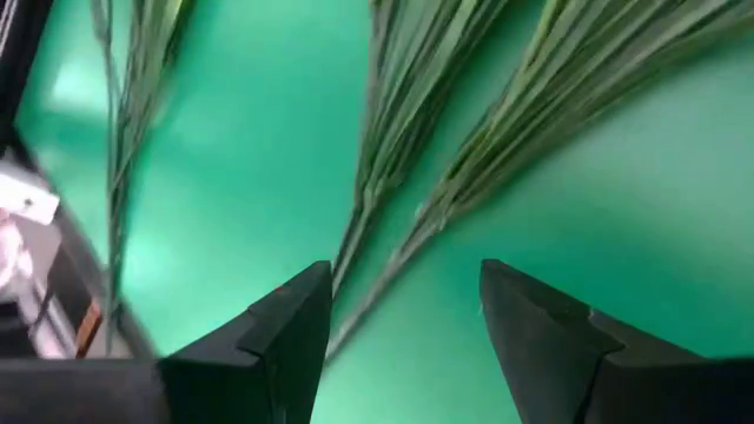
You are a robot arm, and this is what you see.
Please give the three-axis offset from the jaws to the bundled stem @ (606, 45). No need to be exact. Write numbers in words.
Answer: right: six centimetres, up: six centimetres, forward: two centimetres
